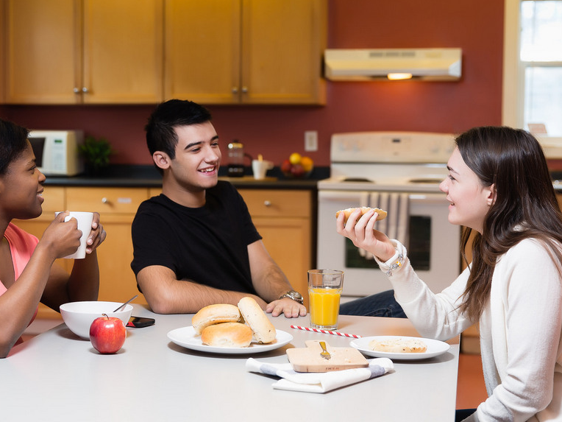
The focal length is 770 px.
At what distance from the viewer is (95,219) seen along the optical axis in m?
1.66

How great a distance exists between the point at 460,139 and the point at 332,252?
2649 millimetres

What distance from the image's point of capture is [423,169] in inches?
187

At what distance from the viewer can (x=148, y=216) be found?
2158 mm

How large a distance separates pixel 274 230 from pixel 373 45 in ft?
4.52

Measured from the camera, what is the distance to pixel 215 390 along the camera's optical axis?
4.08ft

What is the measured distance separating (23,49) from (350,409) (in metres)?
4.18

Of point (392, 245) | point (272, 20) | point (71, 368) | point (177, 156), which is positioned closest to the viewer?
point (71, 368)

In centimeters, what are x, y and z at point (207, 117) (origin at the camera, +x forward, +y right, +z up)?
(226, -22, 28)

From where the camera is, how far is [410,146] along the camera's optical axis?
4.74 metres

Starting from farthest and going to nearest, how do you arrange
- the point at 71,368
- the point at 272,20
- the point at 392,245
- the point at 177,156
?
the point at 272,20 → the point at 177,156 → the point at 392,245 → the point at 71,368

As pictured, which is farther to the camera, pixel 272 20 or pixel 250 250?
pixel 272 20

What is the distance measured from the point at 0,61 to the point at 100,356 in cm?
382

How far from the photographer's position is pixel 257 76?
4583 mm

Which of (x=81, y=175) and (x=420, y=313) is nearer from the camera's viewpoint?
(x=420, y=313)

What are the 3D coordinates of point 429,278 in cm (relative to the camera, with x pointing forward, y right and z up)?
(414, 78, -36)

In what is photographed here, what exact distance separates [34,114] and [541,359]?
4.42 meters

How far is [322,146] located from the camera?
4.92m

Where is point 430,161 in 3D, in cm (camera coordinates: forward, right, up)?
(473, 90, 30)

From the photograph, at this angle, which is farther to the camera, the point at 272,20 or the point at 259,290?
the point at 272,20

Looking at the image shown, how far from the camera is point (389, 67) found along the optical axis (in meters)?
4.56

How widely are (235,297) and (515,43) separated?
334 cm

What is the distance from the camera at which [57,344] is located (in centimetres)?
153
